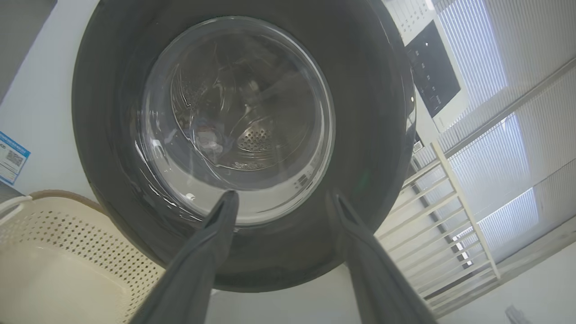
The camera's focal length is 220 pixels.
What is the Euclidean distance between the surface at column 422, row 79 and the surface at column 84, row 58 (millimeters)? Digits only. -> 533
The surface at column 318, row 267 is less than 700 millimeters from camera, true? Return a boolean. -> True
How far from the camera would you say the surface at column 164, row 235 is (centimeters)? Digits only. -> 33.0
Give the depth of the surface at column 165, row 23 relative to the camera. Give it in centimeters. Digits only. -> 29.2
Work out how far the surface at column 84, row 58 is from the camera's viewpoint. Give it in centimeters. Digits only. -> 28.4
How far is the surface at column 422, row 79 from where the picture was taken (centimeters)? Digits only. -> 38.6
